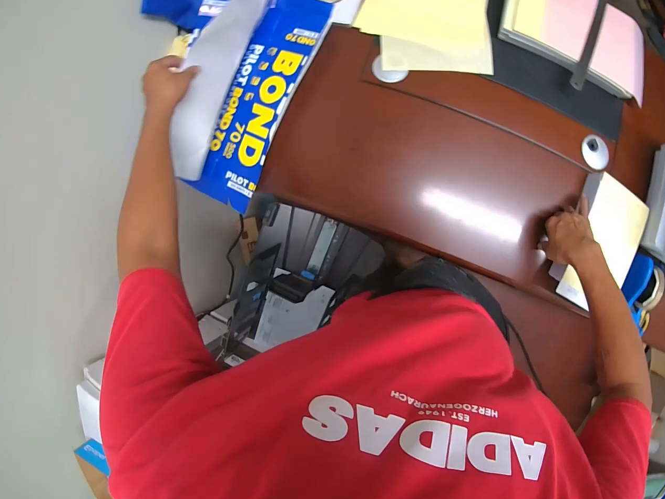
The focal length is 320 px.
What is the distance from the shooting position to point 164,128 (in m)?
0.377

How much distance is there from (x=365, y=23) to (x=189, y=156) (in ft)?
1.433

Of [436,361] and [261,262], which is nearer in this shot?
[436,361]

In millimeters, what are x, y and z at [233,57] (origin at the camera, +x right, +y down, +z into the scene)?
(-200, -377, 533)

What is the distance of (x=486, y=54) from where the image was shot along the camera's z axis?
18.86 inches

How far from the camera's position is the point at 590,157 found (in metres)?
0.459

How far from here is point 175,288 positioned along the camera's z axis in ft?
0.925

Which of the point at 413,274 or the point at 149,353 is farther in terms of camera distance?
the point at 413,274

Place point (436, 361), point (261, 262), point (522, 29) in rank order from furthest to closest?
point (261, 262)
point (522, 29)
point (436, 361)

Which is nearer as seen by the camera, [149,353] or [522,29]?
[149,353]

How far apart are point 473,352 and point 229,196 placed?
21.53 inches

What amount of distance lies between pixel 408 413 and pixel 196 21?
0.782 m

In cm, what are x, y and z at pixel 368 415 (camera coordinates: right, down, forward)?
(2.5, 12.1, 21.1)

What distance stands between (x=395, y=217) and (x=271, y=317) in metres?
0.602

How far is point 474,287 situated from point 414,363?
279 millimetres

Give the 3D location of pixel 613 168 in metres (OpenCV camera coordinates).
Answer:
(0.558, -0.162, 0.444)

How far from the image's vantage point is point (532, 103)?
1.602 feet

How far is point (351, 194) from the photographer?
648mm

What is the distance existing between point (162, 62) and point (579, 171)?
2.525 ft

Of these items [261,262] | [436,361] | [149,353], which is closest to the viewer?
[149,353]

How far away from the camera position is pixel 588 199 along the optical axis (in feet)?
1.426

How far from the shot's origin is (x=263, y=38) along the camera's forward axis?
560 millimetres

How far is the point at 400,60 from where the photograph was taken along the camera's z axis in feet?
1.737
